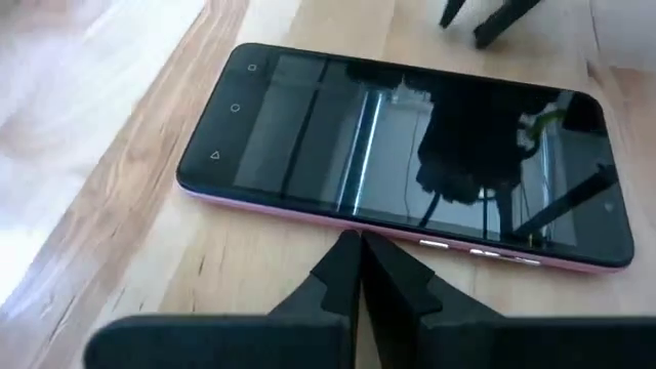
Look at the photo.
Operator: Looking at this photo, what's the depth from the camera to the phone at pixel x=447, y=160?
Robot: 11.3 cm.
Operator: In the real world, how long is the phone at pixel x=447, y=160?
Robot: Estimated 14.8 cm.
